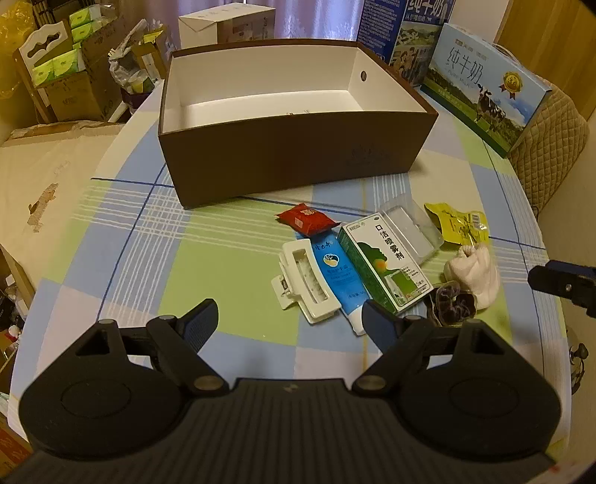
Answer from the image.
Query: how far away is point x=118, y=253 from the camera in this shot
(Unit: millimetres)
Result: 307 mm.
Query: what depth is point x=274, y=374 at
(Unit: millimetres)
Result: 254 mm.
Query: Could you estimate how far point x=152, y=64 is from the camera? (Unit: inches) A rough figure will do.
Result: 33 in.
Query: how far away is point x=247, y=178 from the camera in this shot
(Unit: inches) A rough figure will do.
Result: 13 in.
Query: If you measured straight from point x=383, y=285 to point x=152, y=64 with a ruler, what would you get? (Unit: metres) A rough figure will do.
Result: 1.13 m.
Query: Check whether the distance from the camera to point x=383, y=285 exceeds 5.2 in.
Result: Yep.
